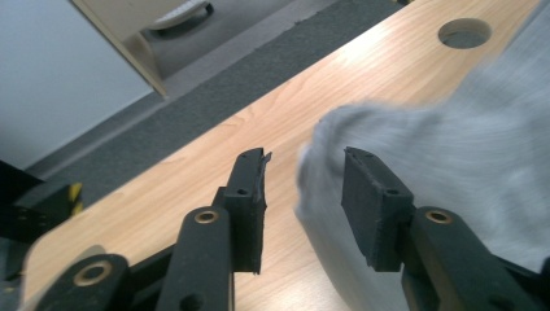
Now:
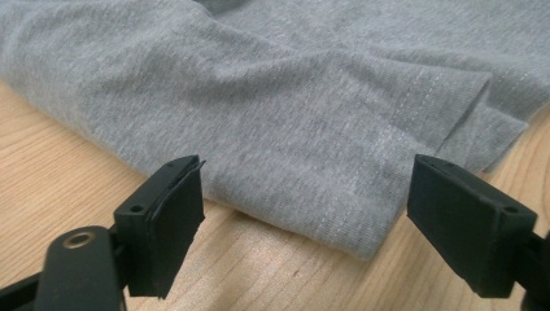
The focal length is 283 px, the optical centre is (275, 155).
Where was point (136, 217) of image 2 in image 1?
on the gripper
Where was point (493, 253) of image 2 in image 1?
on the gripper
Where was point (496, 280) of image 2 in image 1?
on the gripper
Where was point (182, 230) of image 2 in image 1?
on the gripper
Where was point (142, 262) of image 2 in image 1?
on the gripper
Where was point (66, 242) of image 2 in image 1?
on the gripper
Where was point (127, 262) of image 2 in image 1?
on the gripper
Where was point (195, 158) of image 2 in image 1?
on the gripper
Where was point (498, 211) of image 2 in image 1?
on the gripper
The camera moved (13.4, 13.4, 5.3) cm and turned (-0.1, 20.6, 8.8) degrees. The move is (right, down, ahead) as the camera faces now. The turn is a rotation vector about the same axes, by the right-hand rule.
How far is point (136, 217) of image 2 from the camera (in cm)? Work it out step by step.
Match in image 1: it moves with the camera, so can't triangulate
Depth: about 6.1 cm
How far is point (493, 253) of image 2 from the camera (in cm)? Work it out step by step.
Match in image 1: it moves with the camera, so can't triangulate
Depth: about 6.3 cm
